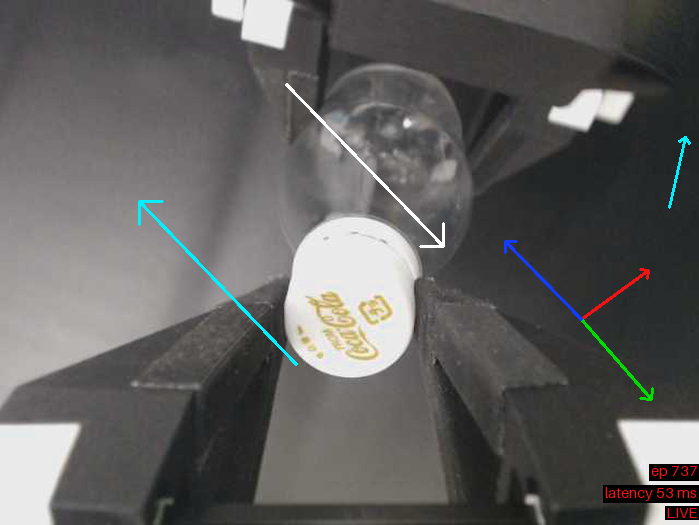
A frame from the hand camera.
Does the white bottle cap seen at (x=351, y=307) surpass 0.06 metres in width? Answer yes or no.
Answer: No
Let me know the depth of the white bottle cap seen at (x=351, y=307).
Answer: 0.157 metres
